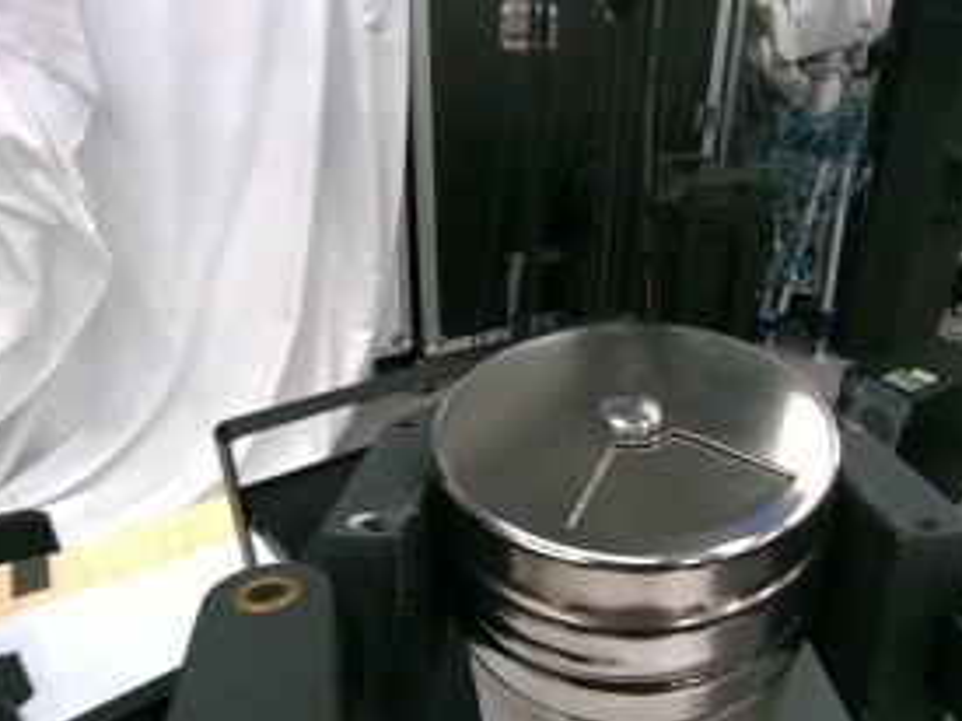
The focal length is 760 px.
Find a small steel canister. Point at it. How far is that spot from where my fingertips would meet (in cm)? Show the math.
Where the fingertips would meet: pixel (605, 462), depth ≈ 11.2 cm
Small steel canister: pixel (634, 442), depth ≈ 8.1 cm
Ahead = object depth - fingertip depth = 8.1 - 11.2 = -3.1 cm
Right of the fingertips ≈ 0.1 cm
Down from the fingertips ≈ -0.4 cm
Straight-line distance = √(ahead² + right² + down²) = √((-3.1)² + 0.1² + (-0.4)²) = 3.1 cm
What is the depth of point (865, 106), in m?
2.089
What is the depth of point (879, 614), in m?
0.074
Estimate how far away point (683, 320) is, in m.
1.999
